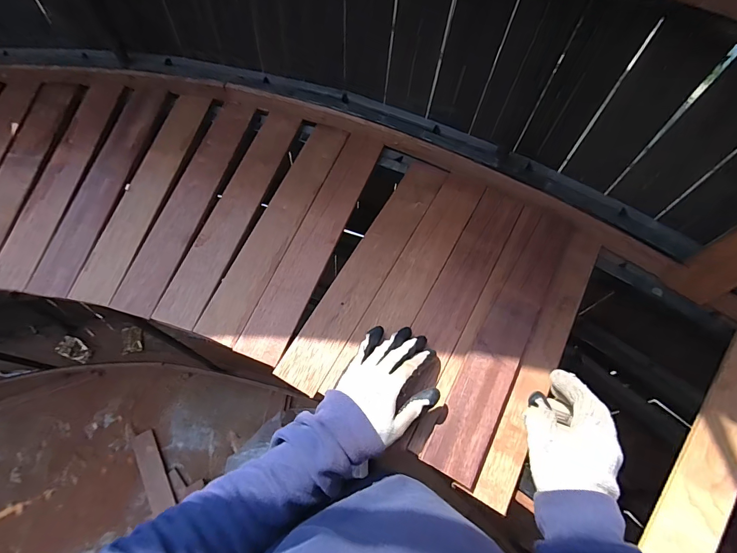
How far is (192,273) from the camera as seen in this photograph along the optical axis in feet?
1.824

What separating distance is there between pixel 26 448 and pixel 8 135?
3.707ft

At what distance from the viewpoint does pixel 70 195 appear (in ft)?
1.972

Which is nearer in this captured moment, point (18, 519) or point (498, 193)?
point (498, 193)

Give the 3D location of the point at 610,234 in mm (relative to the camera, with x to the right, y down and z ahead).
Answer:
(377, -65, 598)

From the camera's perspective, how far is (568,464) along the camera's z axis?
377mm

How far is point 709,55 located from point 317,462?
614mm

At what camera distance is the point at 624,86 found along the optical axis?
497 mm

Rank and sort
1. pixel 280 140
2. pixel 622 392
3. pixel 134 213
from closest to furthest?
pixel 134 213, pixel 280 140, pixel 622 392

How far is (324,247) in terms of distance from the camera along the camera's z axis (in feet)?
1.892

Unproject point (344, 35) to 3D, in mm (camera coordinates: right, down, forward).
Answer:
(-40, -391, 616)

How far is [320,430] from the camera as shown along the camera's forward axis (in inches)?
15.93

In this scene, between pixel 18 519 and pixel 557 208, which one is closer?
pixel 557 208

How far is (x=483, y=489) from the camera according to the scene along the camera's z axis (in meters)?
0.446

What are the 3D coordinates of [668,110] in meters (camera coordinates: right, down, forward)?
(0.381, -0.210, 0.490)

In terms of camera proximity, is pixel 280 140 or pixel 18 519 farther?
pixel 18 519

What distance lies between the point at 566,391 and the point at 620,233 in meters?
0.298

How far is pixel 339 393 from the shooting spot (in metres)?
0.451

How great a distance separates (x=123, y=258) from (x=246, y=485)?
1.281ft

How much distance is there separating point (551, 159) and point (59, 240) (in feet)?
2.553

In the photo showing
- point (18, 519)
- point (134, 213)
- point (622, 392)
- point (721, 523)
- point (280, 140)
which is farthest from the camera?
point (18, 519)

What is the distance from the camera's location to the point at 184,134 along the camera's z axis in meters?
0.662

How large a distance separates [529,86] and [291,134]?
0.391 m
